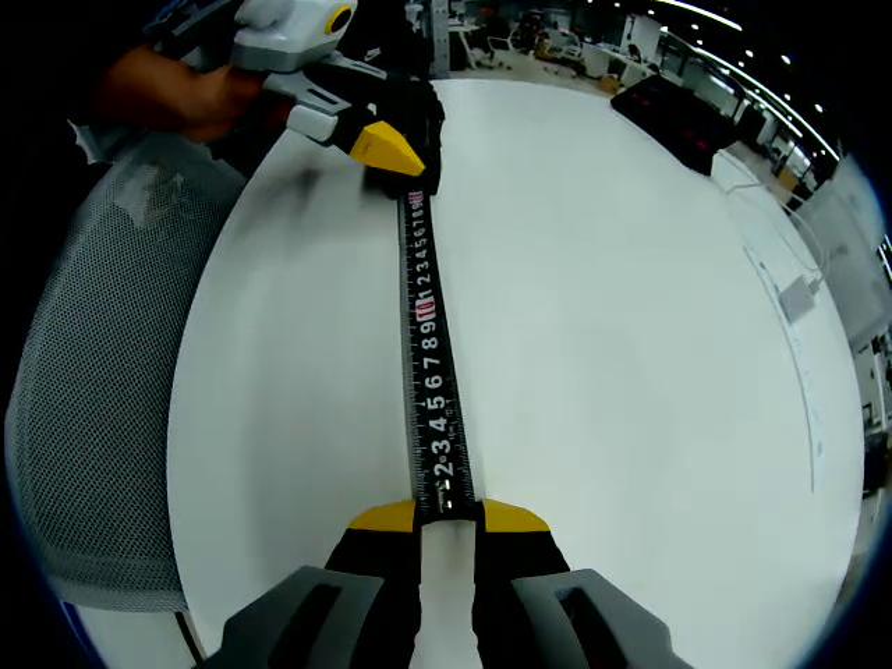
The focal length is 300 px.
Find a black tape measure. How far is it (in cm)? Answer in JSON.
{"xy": [438, 446], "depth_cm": 11.4}
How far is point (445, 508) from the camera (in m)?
0.103
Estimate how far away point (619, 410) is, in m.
0.137
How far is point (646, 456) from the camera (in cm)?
12.7
